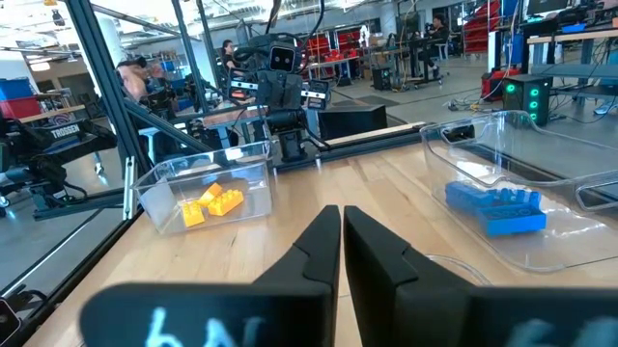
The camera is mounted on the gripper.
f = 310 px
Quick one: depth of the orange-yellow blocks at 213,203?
The orange-yellow blocks at 213,203 appears at a camera distance of 53.0 centimeters.

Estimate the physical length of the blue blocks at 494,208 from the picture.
Along its longest axis, the blue blocks at 494,208 measures 12.0 centimeters.

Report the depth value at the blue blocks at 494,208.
The blue blocks at 494,208 is at a depth of 38.7 centimeters.

